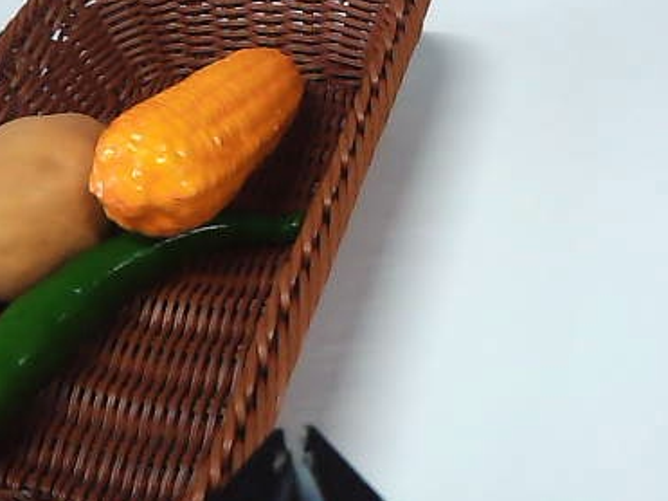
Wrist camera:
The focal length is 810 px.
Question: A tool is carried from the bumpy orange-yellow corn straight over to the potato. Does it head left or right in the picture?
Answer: left

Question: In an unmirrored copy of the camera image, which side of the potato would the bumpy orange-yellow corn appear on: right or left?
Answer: right

